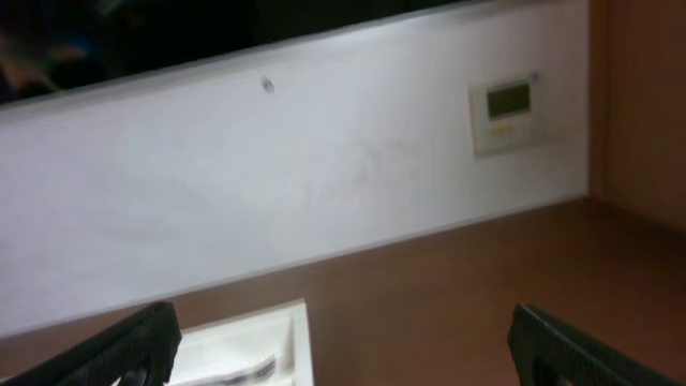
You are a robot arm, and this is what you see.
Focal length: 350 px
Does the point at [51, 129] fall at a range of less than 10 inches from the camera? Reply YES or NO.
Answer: NO
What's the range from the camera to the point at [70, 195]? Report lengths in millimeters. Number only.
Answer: 592
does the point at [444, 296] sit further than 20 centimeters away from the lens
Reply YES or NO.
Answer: YES
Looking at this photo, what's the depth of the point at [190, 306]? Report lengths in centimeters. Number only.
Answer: 61.2
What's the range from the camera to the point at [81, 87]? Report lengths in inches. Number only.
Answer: 22.6
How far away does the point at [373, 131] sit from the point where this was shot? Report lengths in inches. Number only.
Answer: 24.3
